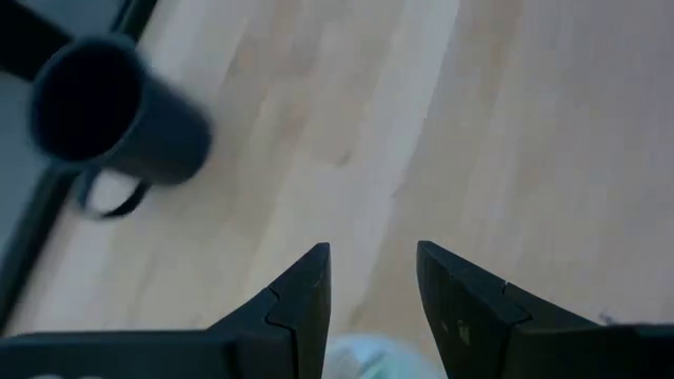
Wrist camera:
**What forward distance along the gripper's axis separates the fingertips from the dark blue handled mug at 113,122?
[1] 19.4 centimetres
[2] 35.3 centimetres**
[1] 19.4 centimetres

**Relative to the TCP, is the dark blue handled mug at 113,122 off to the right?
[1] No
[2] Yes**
[1] No

